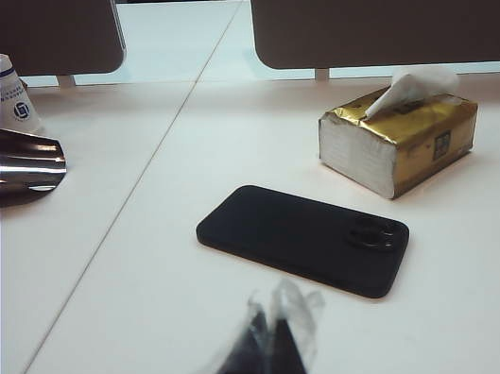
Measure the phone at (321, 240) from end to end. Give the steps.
Actual size ≈ 16.1 cm
Endpoints: (216, 208), (399, 264)
Size in the image = sqrt((399 - 216)^2 + (264 - 208)^2) = 191 px
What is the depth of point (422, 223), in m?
0.363
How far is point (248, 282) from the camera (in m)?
0.309
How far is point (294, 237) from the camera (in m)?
0.336
